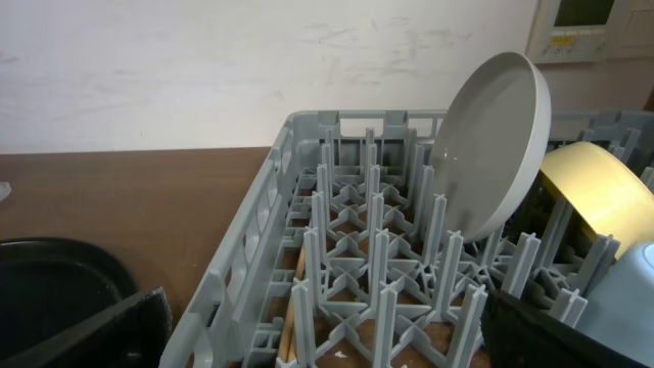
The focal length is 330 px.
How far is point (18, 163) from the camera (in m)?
0.608
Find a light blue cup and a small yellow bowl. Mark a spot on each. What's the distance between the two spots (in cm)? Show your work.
Light blue cup: pixel (616, 321), depth ≈ 20.3 cm
Small yellow bowl: pixel (587, 175), depth ≈ 27.0 cm
Difference across the image ≈ 9.8 cm
Depth difference = 27.0 - 20.3 = 6.7 cm
Total distance = √(difference across the image² + depth difference²) = √(9.8² + 6.7²) = 11.9 cm
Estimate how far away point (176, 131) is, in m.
0.617
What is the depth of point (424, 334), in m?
0.248
